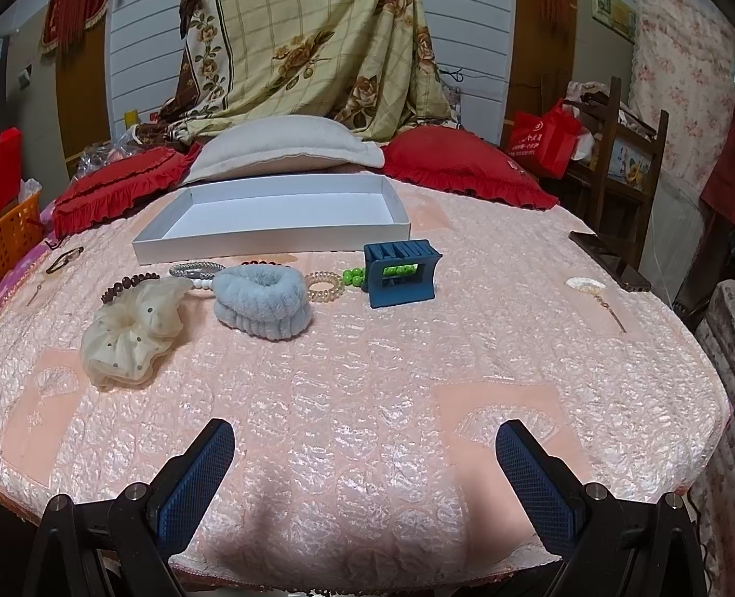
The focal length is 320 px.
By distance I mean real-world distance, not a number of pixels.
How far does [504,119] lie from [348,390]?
1490 millimetres

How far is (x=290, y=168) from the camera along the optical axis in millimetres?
598

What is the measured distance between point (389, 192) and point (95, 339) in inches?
16.62

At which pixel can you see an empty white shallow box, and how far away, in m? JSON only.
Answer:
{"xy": [275, 219], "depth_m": 0.422}

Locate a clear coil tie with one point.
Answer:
[324,286]

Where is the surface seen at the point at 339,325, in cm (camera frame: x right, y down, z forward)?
(-2.3, 2.2, 25.7)

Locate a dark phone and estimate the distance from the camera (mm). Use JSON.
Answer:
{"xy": [610, 260], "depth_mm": 403}

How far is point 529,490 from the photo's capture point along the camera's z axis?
0.073m

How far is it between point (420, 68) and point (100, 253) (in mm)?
1132

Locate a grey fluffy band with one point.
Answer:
(264,297)

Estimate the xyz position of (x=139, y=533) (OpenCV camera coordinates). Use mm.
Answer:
(-50, 49, 42)

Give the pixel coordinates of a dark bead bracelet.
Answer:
(129,282)

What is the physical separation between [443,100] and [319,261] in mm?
1067

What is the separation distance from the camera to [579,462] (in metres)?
0.159

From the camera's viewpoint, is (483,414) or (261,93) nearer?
(483,414)

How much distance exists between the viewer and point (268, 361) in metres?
0.221

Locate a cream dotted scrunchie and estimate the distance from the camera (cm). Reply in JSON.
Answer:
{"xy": [134, 333], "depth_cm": 19.5}

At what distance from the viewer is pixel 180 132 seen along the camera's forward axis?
873 mm

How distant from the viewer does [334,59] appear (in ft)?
2.770

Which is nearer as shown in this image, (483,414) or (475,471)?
(475,471)

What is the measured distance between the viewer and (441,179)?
58.0 centimetres

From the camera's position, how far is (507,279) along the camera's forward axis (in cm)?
33.1
